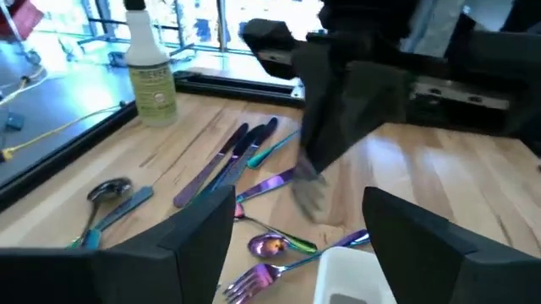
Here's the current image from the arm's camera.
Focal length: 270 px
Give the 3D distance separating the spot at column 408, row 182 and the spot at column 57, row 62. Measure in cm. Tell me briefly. About 360.5 centimeters apart.
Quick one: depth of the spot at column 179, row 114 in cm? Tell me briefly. Estimated at 53.9 centimeters.
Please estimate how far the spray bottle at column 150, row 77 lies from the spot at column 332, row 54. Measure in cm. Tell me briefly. Best guess: 36.1 centimeters.
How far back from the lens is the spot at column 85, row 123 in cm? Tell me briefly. 187.6 centimeters from the camera.
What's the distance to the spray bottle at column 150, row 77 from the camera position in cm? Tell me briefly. About 44.2 centimeters.
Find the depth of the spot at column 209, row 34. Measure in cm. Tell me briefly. Close to 311.6 centimeters.
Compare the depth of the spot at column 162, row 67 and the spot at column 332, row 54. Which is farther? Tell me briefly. the spot at column 162, row 67
